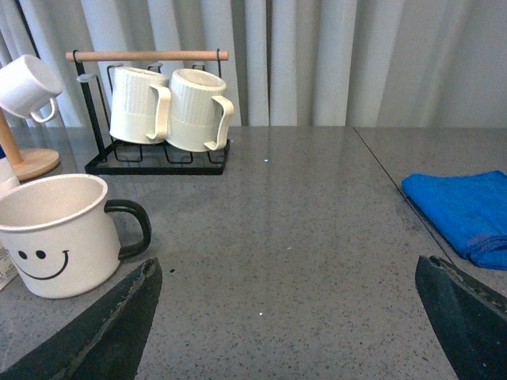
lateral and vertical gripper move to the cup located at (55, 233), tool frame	left: 16.6 cm / down: 8.1 cm
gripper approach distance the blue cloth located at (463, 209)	24.2 cm
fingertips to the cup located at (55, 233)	22.2 cm
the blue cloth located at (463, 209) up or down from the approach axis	down
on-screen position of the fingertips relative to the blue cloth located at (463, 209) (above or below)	below
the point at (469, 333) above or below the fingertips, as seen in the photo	below
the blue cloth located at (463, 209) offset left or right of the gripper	right: 24.4 cm
